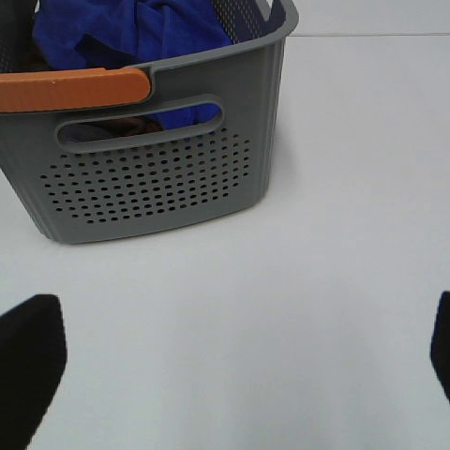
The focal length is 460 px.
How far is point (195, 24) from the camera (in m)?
0.558
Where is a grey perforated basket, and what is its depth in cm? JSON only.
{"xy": [149, 179], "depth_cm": 38.6}
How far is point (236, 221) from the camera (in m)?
0.461
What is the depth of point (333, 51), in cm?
67.2
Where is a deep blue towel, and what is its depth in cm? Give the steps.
Position in the image: (139, 30)
Opposite edges: (34, 34), (225, 34)
Size in the image = 225 - 34 = 191 px
True size ≈ 21.2 cm
Depth = focal length × true size / size in the image = 460 × 21.2 / 191 = 51.1 cm
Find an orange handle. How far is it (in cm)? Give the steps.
Position in the image: (44, 90)
Opposite edges: (50, 72), (51, 110)
Size in the image = √((51 - 50)² + (110 - 72)²) = 38 px
True size ≈ 2.4 cm
Depth = focal length × true size / size in the image = 460 × 2.4 / 38 = 29.1 cm
